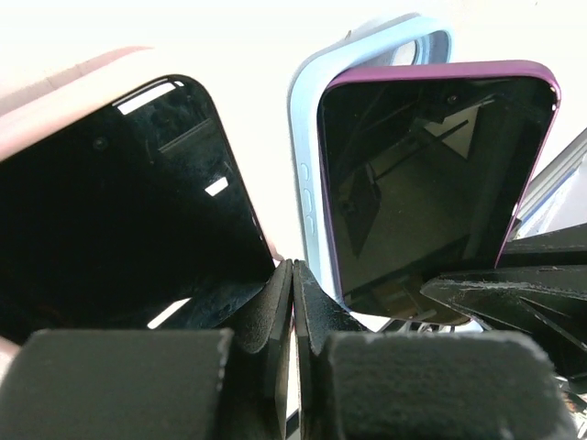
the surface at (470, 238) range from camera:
5.9 in
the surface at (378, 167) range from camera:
5.2 in
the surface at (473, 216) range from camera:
5.6 in
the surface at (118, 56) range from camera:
3.1 in
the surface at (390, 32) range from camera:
4.9 in
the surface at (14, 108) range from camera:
2.7 in
